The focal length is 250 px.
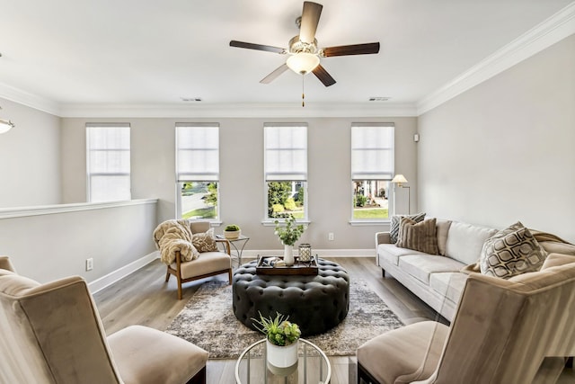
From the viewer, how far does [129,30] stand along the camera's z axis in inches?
96.0

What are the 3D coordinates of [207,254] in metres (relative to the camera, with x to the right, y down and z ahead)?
(-1.10, 0.87, 3.48)

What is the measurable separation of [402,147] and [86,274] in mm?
5328

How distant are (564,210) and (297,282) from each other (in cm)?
253

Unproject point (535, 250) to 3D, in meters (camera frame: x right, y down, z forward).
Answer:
(2.03, 0.48, 2.06)

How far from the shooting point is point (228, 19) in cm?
228

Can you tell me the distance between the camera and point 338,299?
236 cm

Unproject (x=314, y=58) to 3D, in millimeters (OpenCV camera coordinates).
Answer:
(225, -1099, 2070)

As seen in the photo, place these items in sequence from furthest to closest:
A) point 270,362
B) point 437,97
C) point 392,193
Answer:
point 392,193 → point 437,97 → point 270,362

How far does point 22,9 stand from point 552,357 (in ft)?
12.9

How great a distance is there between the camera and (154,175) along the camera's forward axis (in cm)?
473

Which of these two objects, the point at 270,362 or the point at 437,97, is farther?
the point at 437,97

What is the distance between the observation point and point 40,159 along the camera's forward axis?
4.29m

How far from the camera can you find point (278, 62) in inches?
121

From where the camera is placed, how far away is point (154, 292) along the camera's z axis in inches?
128

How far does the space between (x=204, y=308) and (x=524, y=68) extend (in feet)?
14.1

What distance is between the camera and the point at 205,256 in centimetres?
339

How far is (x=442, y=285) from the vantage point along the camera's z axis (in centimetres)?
245

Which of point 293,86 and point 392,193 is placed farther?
point 392,193

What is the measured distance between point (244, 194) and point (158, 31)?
9.29 ft

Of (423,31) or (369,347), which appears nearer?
(369,347)

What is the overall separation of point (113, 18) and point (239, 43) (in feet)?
3.93

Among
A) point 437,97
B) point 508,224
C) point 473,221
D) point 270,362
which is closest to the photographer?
point 270,362
